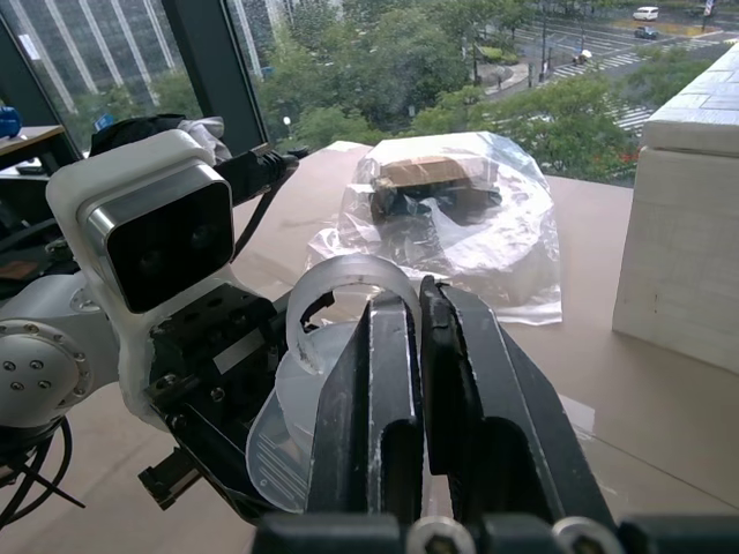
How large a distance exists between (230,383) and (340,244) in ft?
1.284

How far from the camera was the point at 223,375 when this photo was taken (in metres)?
0.154

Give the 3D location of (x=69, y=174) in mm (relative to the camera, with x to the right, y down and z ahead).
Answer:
(-82, -28, 128)

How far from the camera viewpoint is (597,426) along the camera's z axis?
0.972 feet

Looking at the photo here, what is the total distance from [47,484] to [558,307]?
1.261ft

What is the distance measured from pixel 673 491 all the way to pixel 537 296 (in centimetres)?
18.0

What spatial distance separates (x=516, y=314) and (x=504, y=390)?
345 mm

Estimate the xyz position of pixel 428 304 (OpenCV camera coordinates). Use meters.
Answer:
(0.012, 0.006, 0.086)

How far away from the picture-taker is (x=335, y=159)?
30.25 inches

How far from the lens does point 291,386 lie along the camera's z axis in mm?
113

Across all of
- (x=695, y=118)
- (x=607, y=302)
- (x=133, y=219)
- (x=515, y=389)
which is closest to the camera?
(x=515, y=389)

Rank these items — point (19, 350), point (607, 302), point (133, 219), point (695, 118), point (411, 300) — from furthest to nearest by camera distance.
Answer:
point (607, 302), point (695, 118), point (19, 350), point (133, 219), point (411, 300)

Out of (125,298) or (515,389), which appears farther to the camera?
(125,298)

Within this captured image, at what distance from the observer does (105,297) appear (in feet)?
0.500

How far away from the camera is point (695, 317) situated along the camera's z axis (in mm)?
324

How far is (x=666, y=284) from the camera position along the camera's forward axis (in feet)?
1.085

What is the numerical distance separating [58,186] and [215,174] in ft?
0.140

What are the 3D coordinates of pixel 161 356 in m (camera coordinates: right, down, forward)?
(-0.069, 0.028, 0.156)

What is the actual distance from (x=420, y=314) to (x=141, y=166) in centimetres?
9.4

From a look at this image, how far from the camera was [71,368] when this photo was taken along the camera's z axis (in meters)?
0.213

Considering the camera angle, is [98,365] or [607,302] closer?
[98,365]

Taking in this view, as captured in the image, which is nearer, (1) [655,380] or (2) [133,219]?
(2) [133,219]

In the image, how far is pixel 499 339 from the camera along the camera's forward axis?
2.91 inches
